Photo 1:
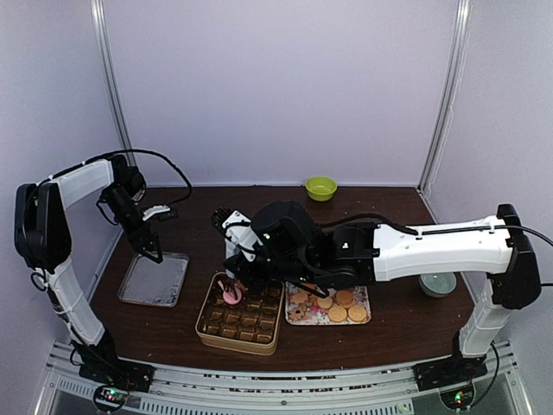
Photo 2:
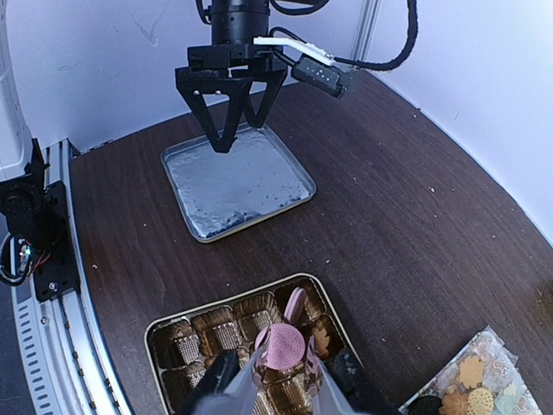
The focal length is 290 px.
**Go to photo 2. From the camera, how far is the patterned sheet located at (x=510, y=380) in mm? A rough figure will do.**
246 mm.

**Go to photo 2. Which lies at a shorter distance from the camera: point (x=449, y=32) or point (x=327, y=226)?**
Point (x=327, y=226).

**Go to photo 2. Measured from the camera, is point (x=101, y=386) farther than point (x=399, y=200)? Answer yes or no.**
No.

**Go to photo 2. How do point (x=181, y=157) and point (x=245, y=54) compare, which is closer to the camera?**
Point (x=245, y=54).

